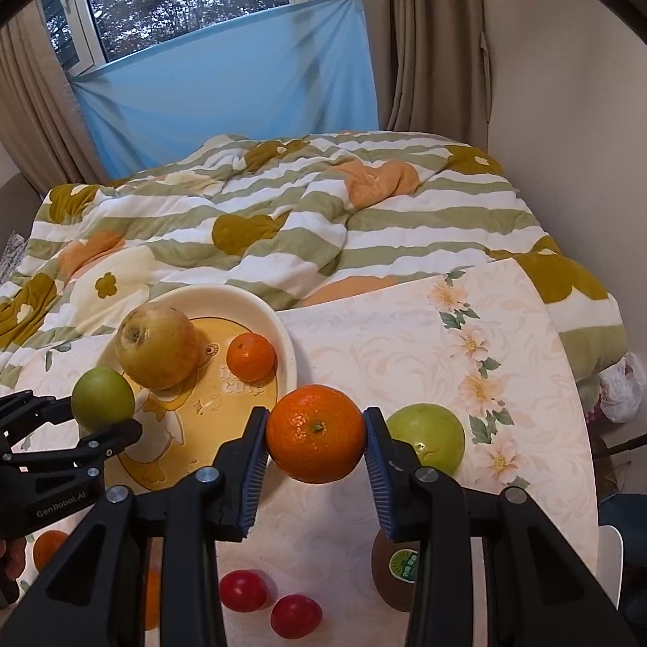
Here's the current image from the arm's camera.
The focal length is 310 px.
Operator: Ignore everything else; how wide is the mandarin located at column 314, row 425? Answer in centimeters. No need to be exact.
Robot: 4
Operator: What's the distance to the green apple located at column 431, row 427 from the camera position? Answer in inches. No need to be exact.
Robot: 6
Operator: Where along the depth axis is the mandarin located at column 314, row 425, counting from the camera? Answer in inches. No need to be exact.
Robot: 4
